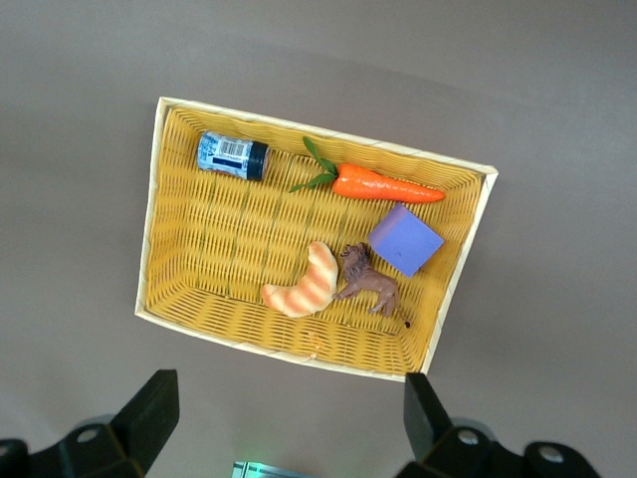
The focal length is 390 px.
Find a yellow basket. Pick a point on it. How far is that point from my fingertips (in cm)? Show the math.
Where the fingertips would meet: at (295, 380), depth: about 16.4 cm
Yellow basket: at (224, 236), depth: about 52.2 cm
Forward = object depth - fingertip depth = 52.2 - 16.4 = 35.8 cm
Right of the fingertips: about -12.0 cm
Down from the fingertips: about -6.5 cm
Total distance = sqrt(forward^2 + right^2 + down^2) = sqrt(35.8^2 + (-12.0)^2 + (-6.5)^2) = 38.3 cm
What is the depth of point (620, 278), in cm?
51.0
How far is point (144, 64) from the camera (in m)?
0.471
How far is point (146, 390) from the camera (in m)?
0.129
